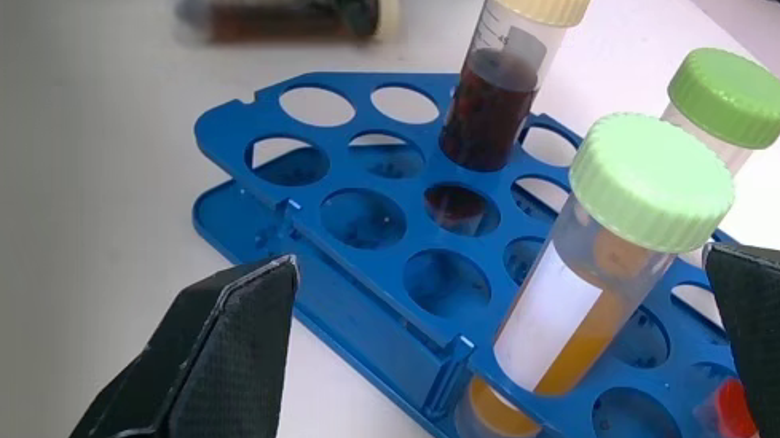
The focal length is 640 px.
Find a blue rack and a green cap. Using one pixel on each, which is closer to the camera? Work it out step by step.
Blue rack: pixel (407, 297), depth ≈ 19.1 cm
Green cap: pixel (645, 177), depth ≈ 12.4 cm
Compare the depths: 12.4 < 19.1
Closer to the camera: green cap
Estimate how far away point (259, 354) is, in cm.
8.5
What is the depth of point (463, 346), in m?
0.186
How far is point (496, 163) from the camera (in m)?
0.242
